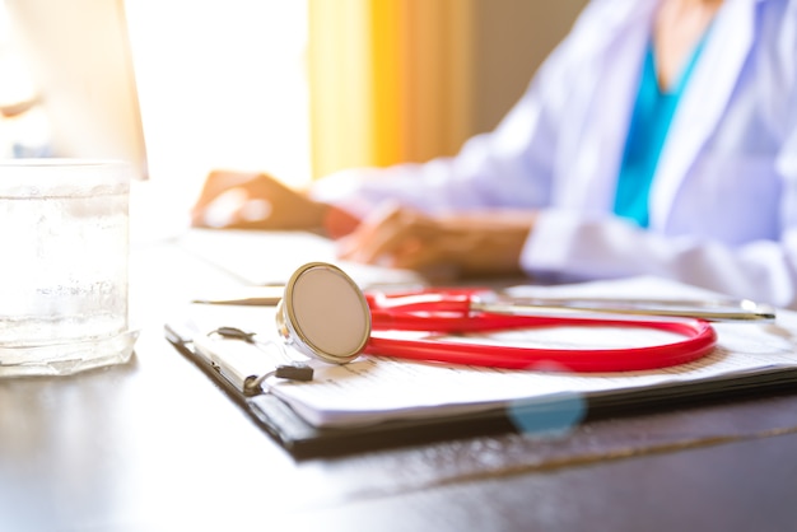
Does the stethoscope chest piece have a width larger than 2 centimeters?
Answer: Yes
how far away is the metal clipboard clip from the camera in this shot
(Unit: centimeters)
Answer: 61.9
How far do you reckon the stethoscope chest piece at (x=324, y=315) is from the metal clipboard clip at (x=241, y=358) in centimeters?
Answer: 4.2
